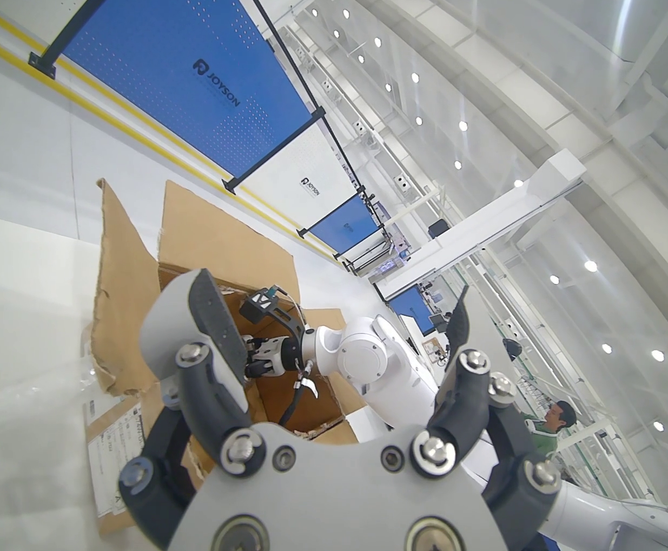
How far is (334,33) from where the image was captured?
699.4 cm

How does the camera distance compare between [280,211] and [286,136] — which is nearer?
[286,136]

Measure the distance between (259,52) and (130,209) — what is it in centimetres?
134.4

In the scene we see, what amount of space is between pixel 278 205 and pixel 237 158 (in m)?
0.870

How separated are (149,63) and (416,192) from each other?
20.422 feet

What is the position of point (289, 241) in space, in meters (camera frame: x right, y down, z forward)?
(-0.580, -0.452, 3.428)

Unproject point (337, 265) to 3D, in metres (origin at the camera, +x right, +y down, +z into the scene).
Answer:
(0.071, -0.196, 4.901)

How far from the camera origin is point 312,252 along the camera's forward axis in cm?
404.4

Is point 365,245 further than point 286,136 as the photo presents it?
Yes

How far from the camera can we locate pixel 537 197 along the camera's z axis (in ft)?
15.893

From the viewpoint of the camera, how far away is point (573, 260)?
17.351ft

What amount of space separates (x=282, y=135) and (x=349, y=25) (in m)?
7.269

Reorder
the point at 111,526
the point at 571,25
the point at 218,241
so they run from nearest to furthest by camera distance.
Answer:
the point at 111,526 → the point at 218,241 → the point at 571,25

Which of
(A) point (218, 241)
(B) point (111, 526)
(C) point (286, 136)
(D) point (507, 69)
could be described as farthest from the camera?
(D) point (507, 69)

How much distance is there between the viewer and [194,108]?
184.6cm

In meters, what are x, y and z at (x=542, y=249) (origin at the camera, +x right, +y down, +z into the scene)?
(5.015, -0.629, 5.976)

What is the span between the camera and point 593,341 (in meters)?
5.531

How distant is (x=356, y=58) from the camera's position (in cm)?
710.1

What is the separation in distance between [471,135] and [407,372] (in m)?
7.222

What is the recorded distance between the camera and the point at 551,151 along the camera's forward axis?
481.8cm

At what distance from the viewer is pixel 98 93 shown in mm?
1526

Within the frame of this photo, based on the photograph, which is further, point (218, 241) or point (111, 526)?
point (218, 241)

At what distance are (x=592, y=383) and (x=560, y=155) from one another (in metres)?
5.198
